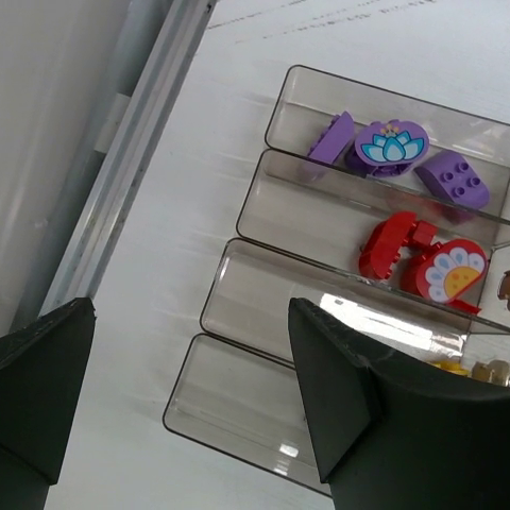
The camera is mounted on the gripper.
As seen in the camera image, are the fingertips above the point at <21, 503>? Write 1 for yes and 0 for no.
1
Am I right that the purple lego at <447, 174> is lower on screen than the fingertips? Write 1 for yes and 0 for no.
0
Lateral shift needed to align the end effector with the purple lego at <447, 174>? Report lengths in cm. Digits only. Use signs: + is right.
+22.1
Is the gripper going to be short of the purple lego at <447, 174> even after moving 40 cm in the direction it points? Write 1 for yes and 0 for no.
0
